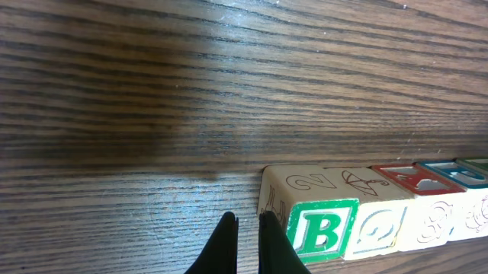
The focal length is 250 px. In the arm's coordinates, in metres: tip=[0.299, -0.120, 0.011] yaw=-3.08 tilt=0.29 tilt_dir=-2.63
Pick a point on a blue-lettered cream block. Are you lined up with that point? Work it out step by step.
Blue-lettered cream block: pixel (470, 227)
Where the gripper would land: (230, 194)
Gap right in the picture: about 0.115 m
Gap up in the picture: about -0.018 m
Picture right, in the arm's axes = (cos(yaw), sin(yaw)) = (cos(-3.08), sin(-3.08)) = (-0.998, -0.062)
Picture up, in the arm's axes = (-sin(yaw), cos(yaw)) = (0.062, -0.998)
Move = gap right * picture right + gap up * picture up = 0.115 * (-0.998, -0.062) + (-0.018) * (0.062, -0.998) = (-0.116, 0.011) m
Goal = tip + move = (0.299, -0.120) + (-0.116, 0.011) = (0.183, -0.109) m
Length of the move = sqrt((-0.116)^2 + 0.011^2) = 0.117 m
Lined up (within 0.02 m)? 0.117 >= 0.02, so no
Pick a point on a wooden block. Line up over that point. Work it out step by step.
Wooden block: pixel (314, 194)
Where the gripper would land: (230, 194)
Gap right in the picture: about 0.027 m
Gap up in the picture: about 0.012 m
Picture right, in the arm's axes = (cos(yaw), sin(yaw)) = (cos(-3.08), sin(-3.08)) = (-0.998, -0.062)
Picture up, in the arm's axes = (-sin(yaw), cos(yaw)) = (0.062, -0.998)
Move = gap right * picture right + gap up * picture up = 0.027 * (-0.998, -0.062) + 0.012 * (0.062, -0.998) = (-0.026, -0.014) m
Goal = tip + move = (0.299, -0.120) + (-0.026, -0.014) = (0.273, -0.134) m
Length of the move = sqrt((-0.026)^2 + (-0.014)^2) = 0.030 m
Already lined up (within 0.02 m)? 0.030 >= 0.02, so no
